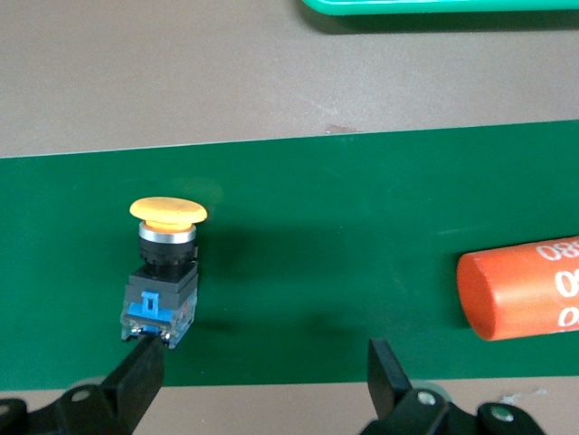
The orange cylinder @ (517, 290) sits 4.9 in from the gripper's fingertips.
